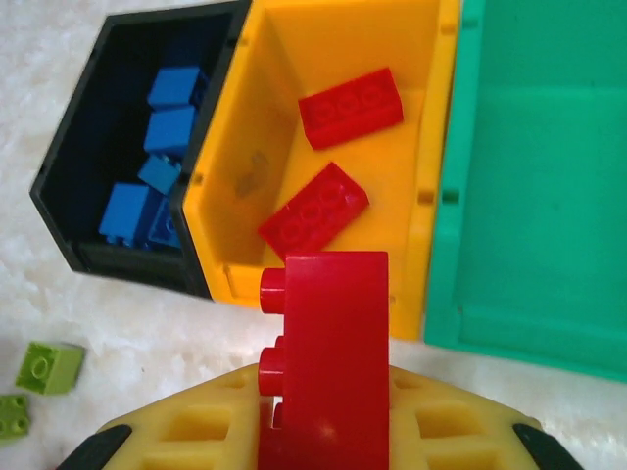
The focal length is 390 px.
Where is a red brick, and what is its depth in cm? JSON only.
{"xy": [338, 324], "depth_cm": 6.9}
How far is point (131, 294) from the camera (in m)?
0.288
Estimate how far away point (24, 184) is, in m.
0.368
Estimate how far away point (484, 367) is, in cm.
20.3
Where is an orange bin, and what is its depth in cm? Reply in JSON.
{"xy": [305, 59], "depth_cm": 25.1}
